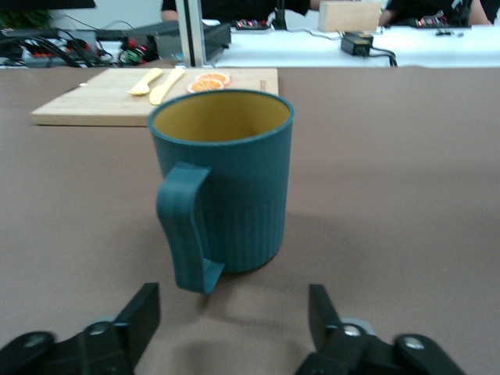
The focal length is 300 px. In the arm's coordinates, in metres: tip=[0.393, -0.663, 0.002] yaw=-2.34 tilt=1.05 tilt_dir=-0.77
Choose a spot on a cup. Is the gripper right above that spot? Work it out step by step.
Cup: at (223, 184)
Spot straight below the gripper: (234, 319)
Error right in the image ≈ -0.003 m
Error up in the image ≈ 0.025 m
Image right, in the arm's axes = (cos(yaw), sin(yaw)) = (cos(-2.34), sin(-2.34)) = (-0.696, -0.718)
Image up, in the arm's axes = (-sin(yaw), cos(yaw)) = (0.718, -0.696)
Move = error right · image right + error up · image up = -0.003 · (-0.696, -0.718) + 0.025 · (0.718, -0.696) = (0.020, -0.015) m
New position = tip + move = (0.393, -0.663) + (0.020, -0.015) = (0.413, -0.678) m
Distance to move = √(0.020² + (-0.015)²) = 0.025 m
Lined up (within 0.02 m)? 0.025 ≥ 0.02, so no
